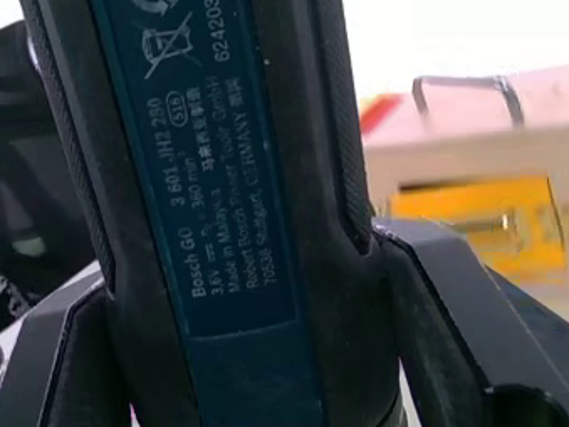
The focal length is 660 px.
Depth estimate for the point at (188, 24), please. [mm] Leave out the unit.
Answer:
63
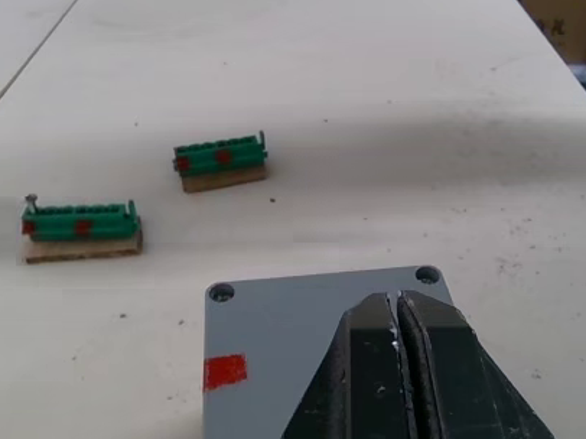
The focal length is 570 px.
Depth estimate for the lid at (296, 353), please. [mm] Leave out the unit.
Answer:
149
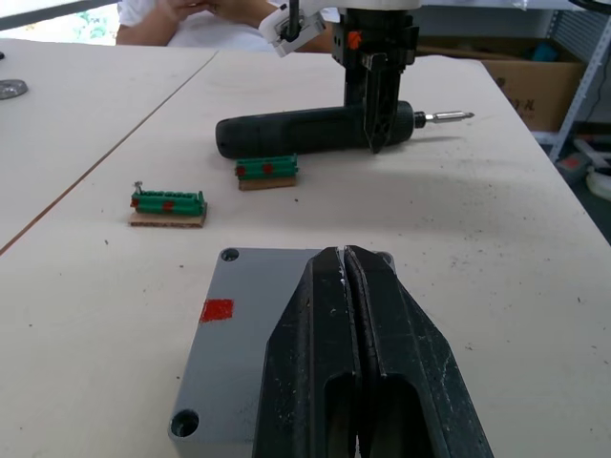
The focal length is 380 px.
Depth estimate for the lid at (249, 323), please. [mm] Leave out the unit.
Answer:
131
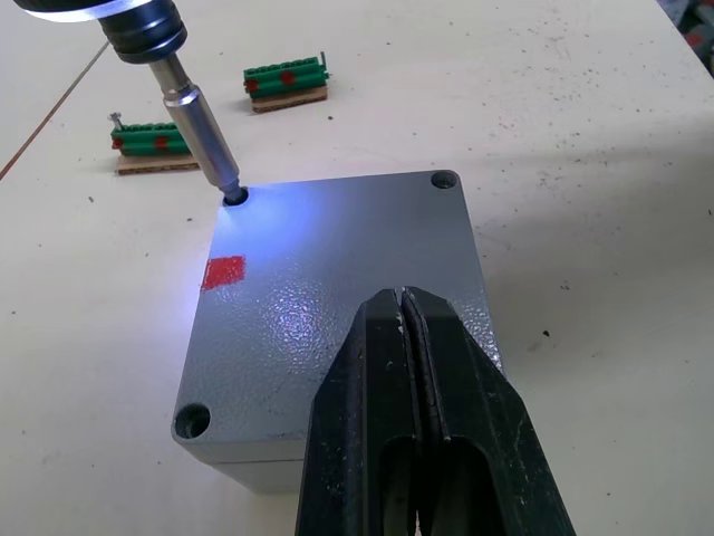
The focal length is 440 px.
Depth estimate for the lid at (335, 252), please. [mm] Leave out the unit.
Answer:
118
